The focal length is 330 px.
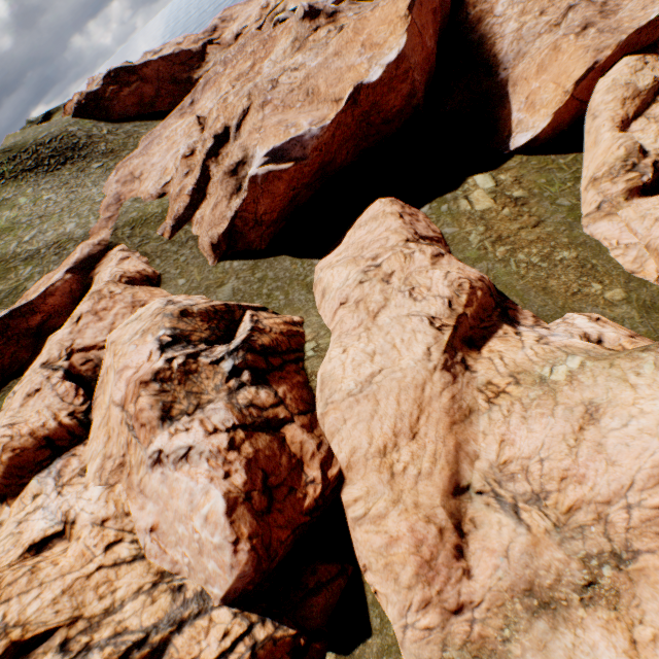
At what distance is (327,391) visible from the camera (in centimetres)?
1661

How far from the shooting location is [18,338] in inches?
1025

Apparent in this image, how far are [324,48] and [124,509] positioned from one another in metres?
42.9

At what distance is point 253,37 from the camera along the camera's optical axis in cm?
4641

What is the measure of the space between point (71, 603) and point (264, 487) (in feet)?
25.9

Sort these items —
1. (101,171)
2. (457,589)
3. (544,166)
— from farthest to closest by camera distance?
(101,171) > (544,166) > (457,589)

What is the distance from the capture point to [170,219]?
1249 inches

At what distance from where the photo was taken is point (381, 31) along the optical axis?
28359mm

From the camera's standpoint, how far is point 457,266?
1875cm

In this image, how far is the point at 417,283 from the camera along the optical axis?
18.0 metres

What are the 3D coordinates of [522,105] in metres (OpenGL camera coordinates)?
(16.19, 18.78, -27.62)

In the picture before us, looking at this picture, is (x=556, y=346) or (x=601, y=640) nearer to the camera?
(x=601, y=640)

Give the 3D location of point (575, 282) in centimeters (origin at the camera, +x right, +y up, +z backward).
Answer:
(1443, 275, -1936)

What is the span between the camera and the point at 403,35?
2652cm

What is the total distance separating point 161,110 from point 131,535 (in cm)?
6497

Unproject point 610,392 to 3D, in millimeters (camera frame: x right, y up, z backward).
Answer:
(10112, -2282, -11875)

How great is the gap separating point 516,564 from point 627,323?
535 inches

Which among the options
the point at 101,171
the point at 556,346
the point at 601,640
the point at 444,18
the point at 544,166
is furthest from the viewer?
the point at 101,171

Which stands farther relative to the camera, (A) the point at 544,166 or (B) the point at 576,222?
(A) the point at 544,166

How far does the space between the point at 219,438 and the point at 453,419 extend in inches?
406

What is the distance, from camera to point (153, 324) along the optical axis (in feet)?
57.9

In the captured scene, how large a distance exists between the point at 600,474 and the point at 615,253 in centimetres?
1523

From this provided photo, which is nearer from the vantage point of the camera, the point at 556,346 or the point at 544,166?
the point at 556,346
